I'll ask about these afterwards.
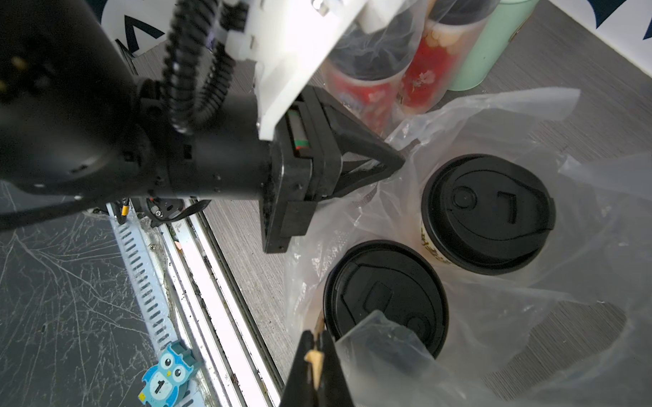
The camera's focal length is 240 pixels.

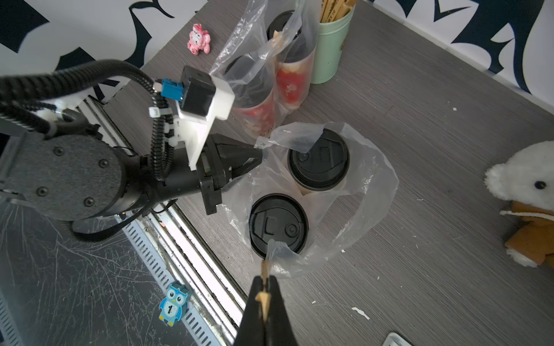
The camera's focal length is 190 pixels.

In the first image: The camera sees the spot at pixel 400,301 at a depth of 16.2 cm.
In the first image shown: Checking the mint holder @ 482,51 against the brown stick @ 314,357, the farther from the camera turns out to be the mint holder.
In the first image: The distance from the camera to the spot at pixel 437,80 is 31.9 cm.
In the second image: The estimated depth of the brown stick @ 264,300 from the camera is 7.7 cm.
